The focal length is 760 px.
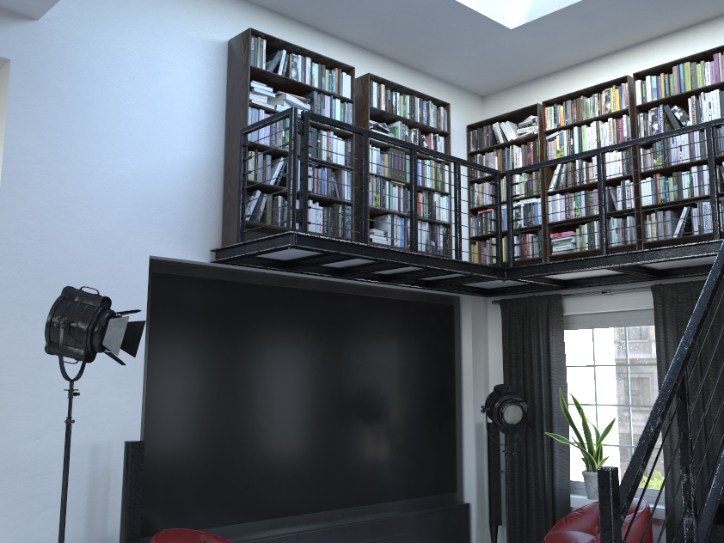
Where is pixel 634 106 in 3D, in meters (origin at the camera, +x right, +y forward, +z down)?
(2.29, 6.37, -1.40)

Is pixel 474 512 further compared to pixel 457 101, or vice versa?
pixel 457 101

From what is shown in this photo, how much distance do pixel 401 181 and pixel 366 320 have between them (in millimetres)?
1237

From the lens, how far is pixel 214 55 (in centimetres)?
568

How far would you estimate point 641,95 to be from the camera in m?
6.27

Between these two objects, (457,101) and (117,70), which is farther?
(457,101)

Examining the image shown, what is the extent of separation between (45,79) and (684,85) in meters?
4.72

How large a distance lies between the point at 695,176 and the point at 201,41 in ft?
12.8

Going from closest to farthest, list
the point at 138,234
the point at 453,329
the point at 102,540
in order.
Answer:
the point at 102,540 → the point at 138,234 → the point at 453,329

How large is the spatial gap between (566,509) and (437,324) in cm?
198

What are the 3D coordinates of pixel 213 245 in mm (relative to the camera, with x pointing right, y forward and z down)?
(-1068, 5503, -190)

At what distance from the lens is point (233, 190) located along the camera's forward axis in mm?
5494

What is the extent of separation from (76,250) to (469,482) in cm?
426

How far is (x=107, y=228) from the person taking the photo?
16.3 ft

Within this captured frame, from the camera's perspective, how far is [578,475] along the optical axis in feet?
22.3

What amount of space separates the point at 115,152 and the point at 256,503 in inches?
107

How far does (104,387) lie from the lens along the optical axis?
4854 millimetres

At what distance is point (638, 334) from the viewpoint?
652 centimetres

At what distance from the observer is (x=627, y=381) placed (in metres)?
6.54

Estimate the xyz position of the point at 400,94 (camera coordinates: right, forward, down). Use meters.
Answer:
(0.34, 6.80, -1.59)

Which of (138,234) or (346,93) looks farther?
(346,93)

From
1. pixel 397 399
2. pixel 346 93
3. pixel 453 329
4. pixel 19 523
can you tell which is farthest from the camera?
pixel 453 329

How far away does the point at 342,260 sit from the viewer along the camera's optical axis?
5.43 meters
